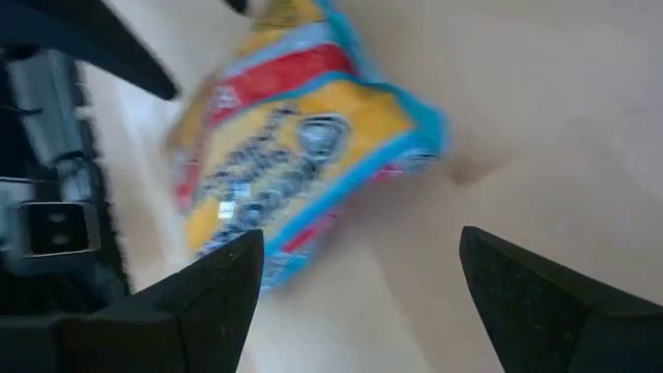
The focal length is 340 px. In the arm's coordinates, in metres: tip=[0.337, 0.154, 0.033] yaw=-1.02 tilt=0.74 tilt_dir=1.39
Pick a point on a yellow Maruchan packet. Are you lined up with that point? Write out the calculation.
Yellow Maruchan packet: at (303, 128)
Going straight down, the gripper lands at: (411, 239)
Gap right in the image ~ -0.025 m
Gap up in the image ~ 0.042 m
Image right, in the arm's axes = (cos(yaw), sin(yaw)) = (cos(-1.02), sin(-1.02)) = (0.523, -0.852)
Image up, in the arm's axes = (-sin(yaw), cos(yaw)) = (0.852, 0.523)
Move = gap right * image right + gap up * image up = -0.025 * (0.523, -0.852) + 0.042 * (0.852, 0.523) = (0.023, 0.043) m
Target = tip + move = (0.337, 0.154) + (0.023, 0.043) = (0.360, 0.197) m
Length of the move = sqrt(0.023**2 + 0.043**2) = 0.049 m
Lined up (within 0.02 m)? 0.049 >= 0.02, so no
